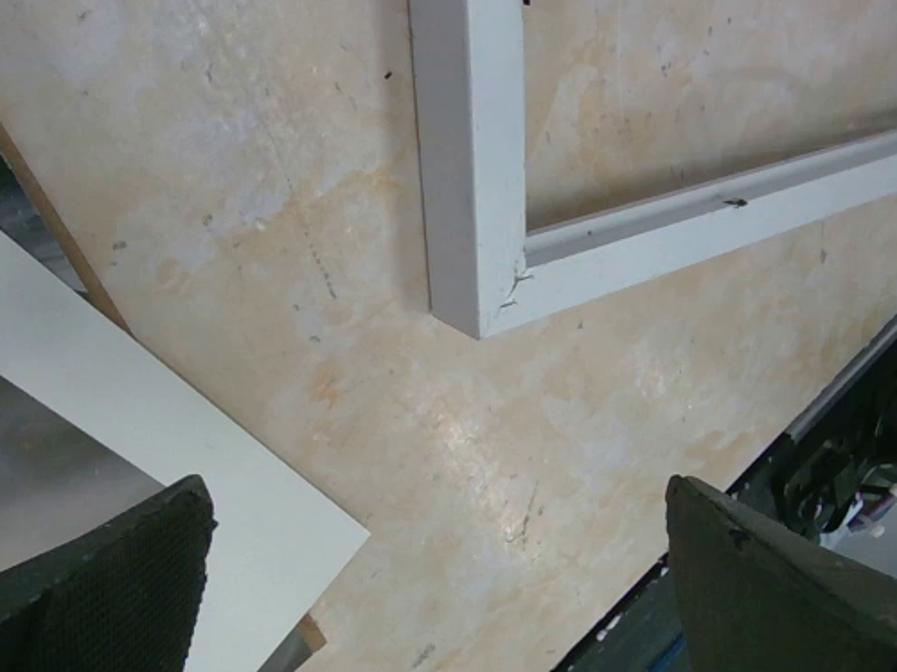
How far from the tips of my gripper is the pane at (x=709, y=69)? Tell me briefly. I'd put it at 21.1 cm.
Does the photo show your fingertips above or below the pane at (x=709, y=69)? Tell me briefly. The fingertips appear below the pane at (x=709, y=69) in the photo.
